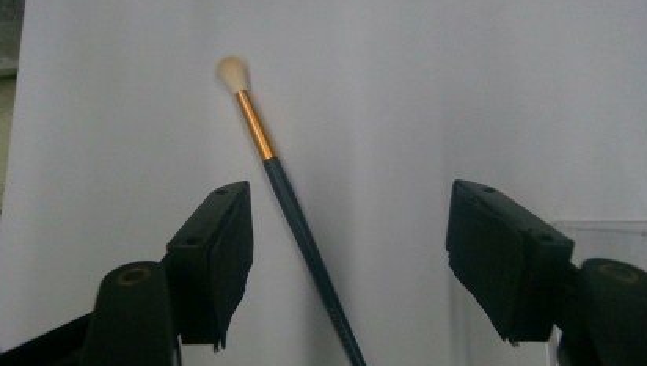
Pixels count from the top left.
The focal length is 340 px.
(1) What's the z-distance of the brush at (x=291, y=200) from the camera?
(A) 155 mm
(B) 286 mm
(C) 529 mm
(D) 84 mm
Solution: (A) 155 mm
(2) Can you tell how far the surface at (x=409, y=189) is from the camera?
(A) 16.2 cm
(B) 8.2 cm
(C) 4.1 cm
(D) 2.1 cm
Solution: (A) 16.2 cm
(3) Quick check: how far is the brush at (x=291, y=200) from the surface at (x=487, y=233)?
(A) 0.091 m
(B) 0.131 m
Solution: (A) 0.091 m
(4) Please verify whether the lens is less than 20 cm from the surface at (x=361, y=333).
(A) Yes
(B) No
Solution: (A) Yes
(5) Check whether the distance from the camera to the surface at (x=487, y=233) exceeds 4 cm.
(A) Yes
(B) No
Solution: (A) Yes
